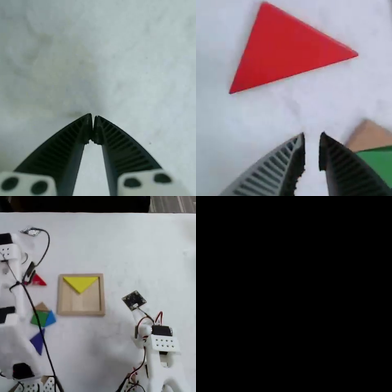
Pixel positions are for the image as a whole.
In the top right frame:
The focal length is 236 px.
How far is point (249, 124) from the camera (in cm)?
18.9
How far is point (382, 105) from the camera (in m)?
0.191
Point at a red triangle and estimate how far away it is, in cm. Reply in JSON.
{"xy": [283, 51], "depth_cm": 16.4}
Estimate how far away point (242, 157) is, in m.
0.204
